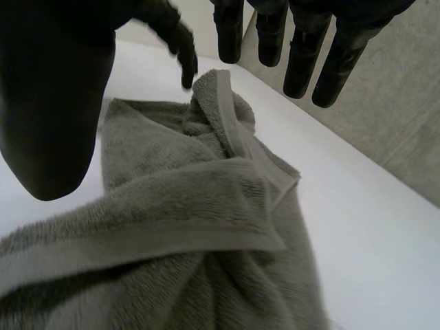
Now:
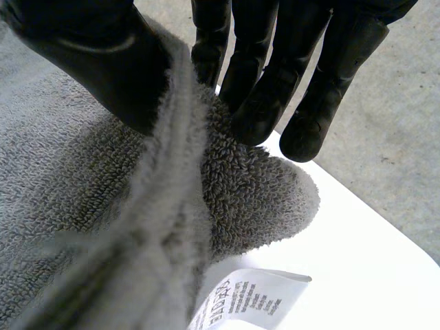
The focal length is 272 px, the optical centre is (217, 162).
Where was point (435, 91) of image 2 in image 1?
out of view
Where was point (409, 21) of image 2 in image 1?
out of view
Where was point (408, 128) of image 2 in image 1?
out of view
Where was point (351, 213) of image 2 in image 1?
out of view
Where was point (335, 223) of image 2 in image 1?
out of view
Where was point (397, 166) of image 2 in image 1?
out of view
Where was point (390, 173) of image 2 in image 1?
out of view
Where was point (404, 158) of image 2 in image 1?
out of view
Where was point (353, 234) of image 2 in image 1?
out of view
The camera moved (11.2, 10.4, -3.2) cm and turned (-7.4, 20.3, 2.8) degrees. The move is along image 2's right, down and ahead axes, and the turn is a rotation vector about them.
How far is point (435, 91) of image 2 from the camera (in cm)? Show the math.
Same point in image 1: out of view, so can't triangulate
Estimated depth ≈ 54.1 cm
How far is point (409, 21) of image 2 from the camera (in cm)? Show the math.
Same point in image 1: out of view, so can't triangulate
Estimated depth ≈ 53.5 cm
